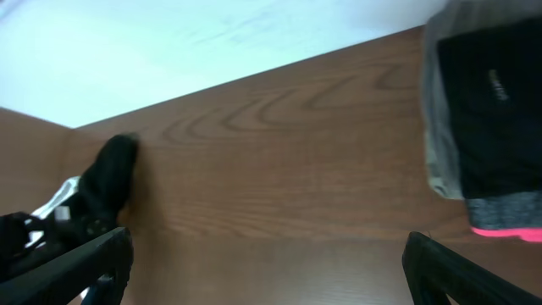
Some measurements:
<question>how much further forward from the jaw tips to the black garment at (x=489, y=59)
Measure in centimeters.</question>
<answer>about 28.3cm</answer>
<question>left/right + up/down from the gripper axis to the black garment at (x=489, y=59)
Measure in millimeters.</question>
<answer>272mm right, then 35mm up</answer>
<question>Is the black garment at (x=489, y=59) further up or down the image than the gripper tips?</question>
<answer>up</answer>
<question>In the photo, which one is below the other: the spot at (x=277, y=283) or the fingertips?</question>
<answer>the spot at (x=277, y=283)</answer>
